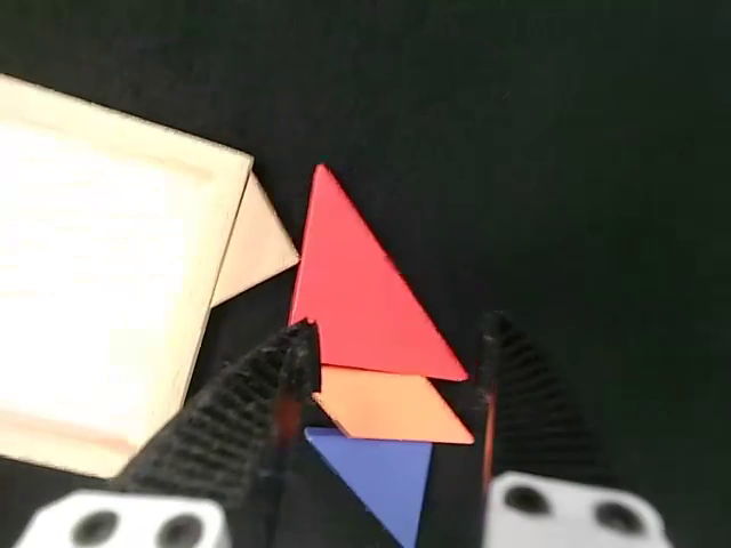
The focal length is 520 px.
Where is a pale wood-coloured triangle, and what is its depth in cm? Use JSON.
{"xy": [257, 246], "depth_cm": 18.4}
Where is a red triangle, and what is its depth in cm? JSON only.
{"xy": [360, 297], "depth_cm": 19.0}
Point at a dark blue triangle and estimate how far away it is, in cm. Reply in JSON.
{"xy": [377, 473], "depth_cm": 19.8}
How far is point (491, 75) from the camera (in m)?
0.189
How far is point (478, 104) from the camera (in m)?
0.190
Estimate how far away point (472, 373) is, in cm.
20.2
